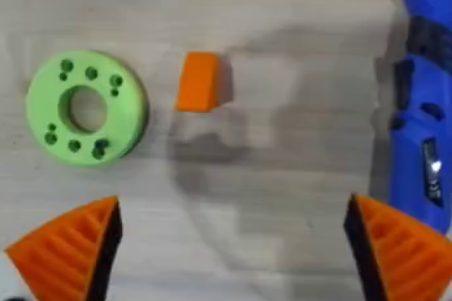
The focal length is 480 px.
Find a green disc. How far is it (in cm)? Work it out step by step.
Pixel: (81, 68)
Edges: (27, 108), (146, 108)
Apparent span = 146 - 27 = 119 px
Physical span: about 9.0 cm
Depth = focal length * physical span / apparent span = 480 * 9.0 / 119 = 36.3 cm
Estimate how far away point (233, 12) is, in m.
0.362
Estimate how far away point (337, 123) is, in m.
0.375
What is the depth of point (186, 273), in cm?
40.5
